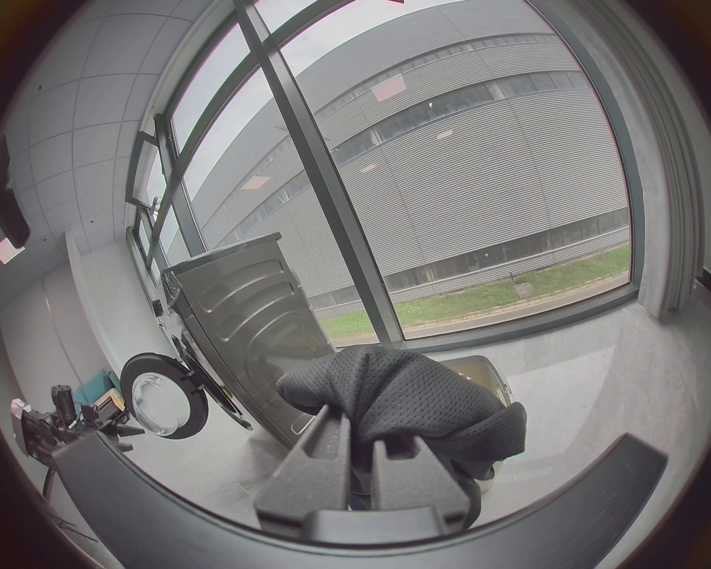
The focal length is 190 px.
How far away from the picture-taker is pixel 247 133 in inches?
35.76

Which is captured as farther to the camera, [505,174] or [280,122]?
[280,122]

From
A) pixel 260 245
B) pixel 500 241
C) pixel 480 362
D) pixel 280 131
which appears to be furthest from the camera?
pixel 280 131

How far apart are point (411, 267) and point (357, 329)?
1.650ft

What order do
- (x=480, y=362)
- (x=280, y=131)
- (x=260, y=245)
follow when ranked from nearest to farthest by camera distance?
(x=480, y=362)
(x=260, y=245)
(x=280, y=131)

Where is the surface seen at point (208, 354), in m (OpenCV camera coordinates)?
(-0.348, 0.165, 0.367)

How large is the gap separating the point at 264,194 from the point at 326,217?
1.776 feet

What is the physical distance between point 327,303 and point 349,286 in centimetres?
20.4

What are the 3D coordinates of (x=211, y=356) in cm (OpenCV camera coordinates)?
(-34.4, 17.1, 37.1)

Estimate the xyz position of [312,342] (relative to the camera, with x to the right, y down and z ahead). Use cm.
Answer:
(-15.7, 20.7, 65.9)

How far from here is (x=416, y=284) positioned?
925 millimetres

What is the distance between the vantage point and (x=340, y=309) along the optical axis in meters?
1.133

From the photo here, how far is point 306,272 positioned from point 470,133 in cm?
108.2

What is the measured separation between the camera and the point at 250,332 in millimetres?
477

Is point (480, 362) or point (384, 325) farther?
point (384, 325)

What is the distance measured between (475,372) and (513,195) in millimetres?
709

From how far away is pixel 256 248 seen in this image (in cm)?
55.2

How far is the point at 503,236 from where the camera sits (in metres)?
0.689

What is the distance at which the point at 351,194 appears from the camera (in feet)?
2.819

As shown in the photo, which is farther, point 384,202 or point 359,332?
point 359,332

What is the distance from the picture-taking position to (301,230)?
1029mm

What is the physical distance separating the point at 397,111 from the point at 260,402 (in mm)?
1151

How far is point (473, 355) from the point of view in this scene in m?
0.408
